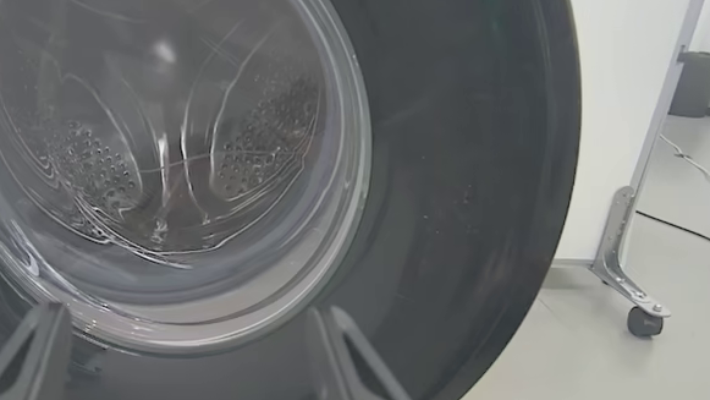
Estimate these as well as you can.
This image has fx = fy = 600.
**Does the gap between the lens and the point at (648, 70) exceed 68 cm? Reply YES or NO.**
YES.

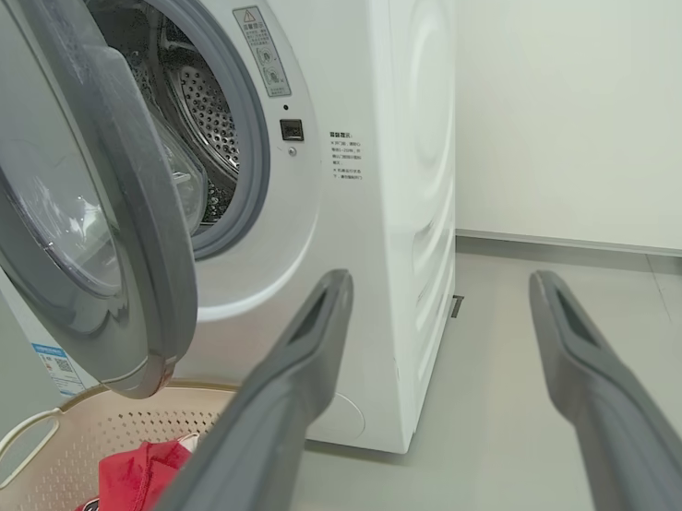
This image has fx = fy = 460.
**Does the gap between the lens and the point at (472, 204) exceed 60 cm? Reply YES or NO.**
YES.

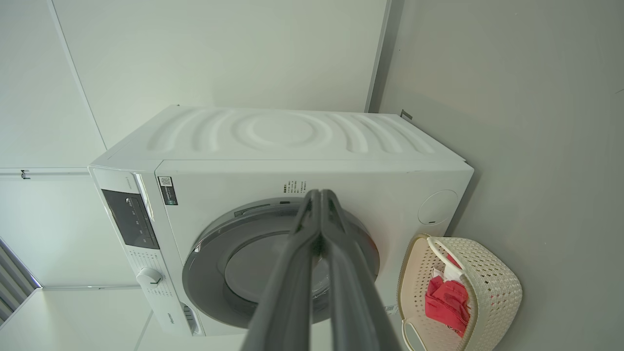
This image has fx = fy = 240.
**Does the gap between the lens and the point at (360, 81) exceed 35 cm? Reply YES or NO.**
YES.

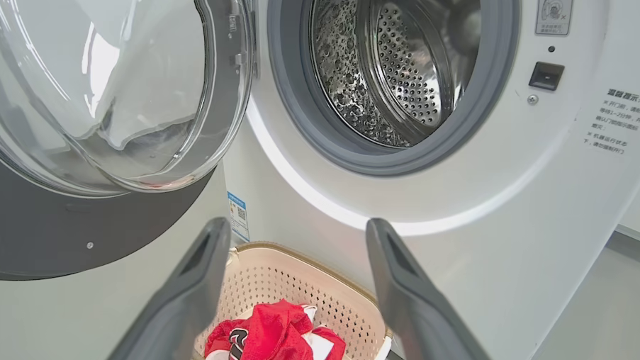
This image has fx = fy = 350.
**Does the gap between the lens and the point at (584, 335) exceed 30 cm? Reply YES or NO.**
YES.

